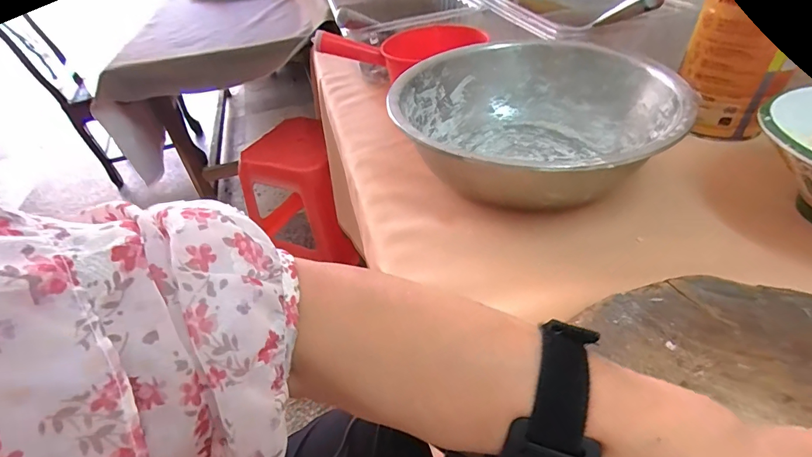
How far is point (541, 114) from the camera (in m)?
0.458
